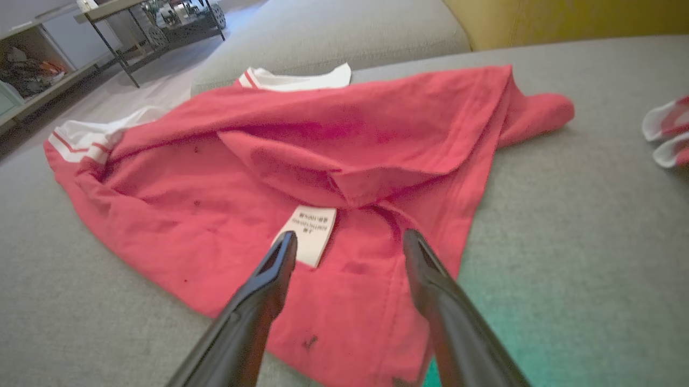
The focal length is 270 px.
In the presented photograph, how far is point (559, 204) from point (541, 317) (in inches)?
2.38

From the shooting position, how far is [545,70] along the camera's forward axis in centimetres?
22.0

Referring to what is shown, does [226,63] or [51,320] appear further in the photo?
[226,63]

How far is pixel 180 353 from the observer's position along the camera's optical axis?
11.6 cm

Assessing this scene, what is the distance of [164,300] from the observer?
135 mm

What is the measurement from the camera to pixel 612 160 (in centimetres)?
13.9

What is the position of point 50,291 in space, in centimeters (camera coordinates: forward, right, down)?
(15.3, -17.9, 4.7)

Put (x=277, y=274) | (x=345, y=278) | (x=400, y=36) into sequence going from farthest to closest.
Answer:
(x=400, y=36) > (x=345, y=278) > (x=277, y=274)

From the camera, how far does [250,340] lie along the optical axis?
0.065 meters

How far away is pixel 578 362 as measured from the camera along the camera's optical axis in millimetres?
90

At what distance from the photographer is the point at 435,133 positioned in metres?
0.157

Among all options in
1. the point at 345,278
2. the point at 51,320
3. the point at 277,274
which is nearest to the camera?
the point at 277,274

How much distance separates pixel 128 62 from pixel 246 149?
305.9 cm

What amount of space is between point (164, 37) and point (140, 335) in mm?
2983

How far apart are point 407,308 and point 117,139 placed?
253mm

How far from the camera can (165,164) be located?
18.0 centimetres

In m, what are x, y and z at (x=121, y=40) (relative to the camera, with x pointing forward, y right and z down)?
(2.207, -1.935, -1.519)

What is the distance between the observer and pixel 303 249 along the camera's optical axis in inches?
5.13

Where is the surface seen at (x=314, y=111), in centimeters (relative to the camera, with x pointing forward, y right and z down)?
(15.7, -1.8, -6.1)

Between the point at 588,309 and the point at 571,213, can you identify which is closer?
the point at 588,309

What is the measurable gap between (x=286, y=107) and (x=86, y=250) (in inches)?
6.33

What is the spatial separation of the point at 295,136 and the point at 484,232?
0.120 m

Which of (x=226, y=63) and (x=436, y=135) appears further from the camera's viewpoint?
(x=226, y=63)
